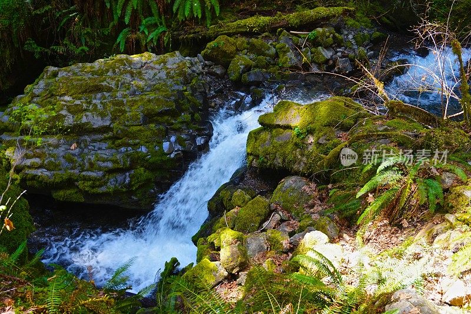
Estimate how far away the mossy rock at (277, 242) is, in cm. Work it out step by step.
Edges: (266, 239), (289, 239)
Actual size ≈ 27.9 cm
Apparent size = 289 − 266 = 23 px
Focal length ≈ 330 px
Depth = focal length × actual size ÷ apparent size = 330 × 27.9 ÷ 23 = 400.3 cm
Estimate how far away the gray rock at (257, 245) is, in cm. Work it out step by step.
Edges: (254, 233), (254, 257)
Actual size ≈ 28.6 cm
Apparent size = 257 − 233 = 24 px
Depth = focal length × actual size ÷ apparent size = 330 × 28.6 ÷ 24 = 393.2 cm
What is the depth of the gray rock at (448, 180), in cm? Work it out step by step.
Edges: (446, 171), (446, 188)
Actual size ≈ 18.8 cm
Apparent size = 188 − 171 = 17 px
Depth = focal length × actual size ÷ apparent size = 330 × 18.8 ÷ 17 = 364.9 cm
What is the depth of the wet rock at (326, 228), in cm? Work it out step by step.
Edges: (317, 220), (338, 237)
Actual size ≈ 33.1 cm
Apparent size = √((338 − 317)² + (237 − 220)²) = 27 px
Depth = focal length × actual size ÷ apparent size = 330 × 33.1 ÷ 27 = 404.6 cm
